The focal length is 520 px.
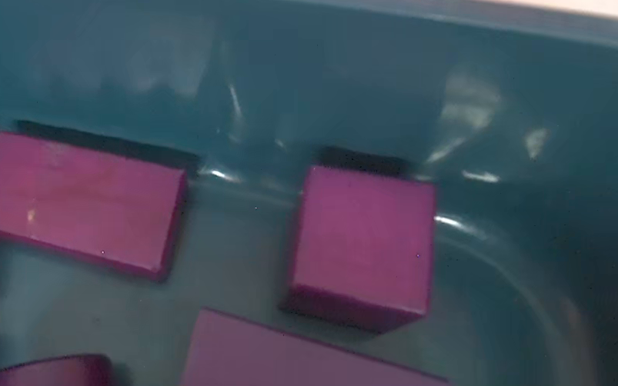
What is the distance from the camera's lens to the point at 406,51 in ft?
0.367

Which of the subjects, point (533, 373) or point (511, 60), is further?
point (533, 373)

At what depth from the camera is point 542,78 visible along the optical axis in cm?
11.4

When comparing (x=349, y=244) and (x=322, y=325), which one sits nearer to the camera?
(x=349, y=244)

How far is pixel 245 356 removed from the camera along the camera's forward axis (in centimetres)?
13.0

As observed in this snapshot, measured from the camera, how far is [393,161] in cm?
14.4

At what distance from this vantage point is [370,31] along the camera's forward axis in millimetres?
109

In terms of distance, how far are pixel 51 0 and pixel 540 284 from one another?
0.461 ft

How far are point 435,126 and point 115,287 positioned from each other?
93 millimetres

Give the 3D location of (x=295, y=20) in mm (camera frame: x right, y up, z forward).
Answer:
(-4, 32, 107)

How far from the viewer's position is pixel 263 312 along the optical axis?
0.487 feet

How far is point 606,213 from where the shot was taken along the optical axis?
13.7 cm

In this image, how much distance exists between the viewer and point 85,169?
0.459 feet

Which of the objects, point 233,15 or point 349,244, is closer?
point 233,15

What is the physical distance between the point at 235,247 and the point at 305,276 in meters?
0.036

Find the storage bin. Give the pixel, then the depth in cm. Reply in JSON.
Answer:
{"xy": [235, 49], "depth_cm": 11.5}

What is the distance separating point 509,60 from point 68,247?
0.109 meters

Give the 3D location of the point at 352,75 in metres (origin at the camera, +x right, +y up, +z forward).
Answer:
(0.008, 0.023, 0.118)
